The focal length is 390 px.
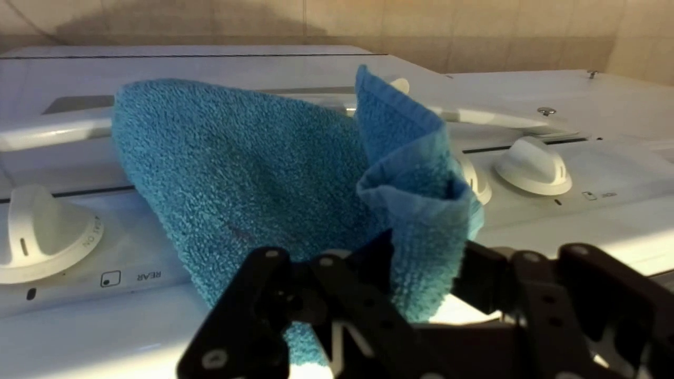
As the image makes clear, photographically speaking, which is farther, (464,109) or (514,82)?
(514,82)

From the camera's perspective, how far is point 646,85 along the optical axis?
3.283 feet

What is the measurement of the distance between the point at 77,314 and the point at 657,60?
1942mm

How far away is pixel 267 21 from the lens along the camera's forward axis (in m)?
0.995

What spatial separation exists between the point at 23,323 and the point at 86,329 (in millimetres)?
27

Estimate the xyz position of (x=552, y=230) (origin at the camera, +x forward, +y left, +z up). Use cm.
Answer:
(26.1, -14.4, -2.6)

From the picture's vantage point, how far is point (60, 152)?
0.313 metres

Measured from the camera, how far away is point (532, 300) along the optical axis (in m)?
0.093

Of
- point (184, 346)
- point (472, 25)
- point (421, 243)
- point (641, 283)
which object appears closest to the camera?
point (641, 283)

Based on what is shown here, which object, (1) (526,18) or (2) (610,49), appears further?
(2) (610,49)

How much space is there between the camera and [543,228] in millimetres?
261

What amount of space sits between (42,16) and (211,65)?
1.578 feet

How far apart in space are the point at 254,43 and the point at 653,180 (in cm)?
92.2

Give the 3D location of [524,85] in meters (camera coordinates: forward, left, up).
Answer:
(0.945, -0.452, 0.261)

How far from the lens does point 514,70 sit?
50.37 inches

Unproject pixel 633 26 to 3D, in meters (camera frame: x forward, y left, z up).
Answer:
(1.364, -1.036, 0.587)

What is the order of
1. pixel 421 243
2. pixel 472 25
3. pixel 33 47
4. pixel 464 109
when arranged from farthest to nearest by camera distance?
1. pixel 472 25
2. pixel 33 47
3. pixel 464 109
4. pixel 421 243

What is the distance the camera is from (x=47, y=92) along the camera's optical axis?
1.594 feet

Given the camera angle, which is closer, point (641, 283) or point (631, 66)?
point (641, 283)

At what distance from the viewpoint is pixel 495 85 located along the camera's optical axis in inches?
36.70

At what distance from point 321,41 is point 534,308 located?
106.5cm

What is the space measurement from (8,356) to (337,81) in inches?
21.71

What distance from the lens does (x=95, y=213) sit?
22.7cm
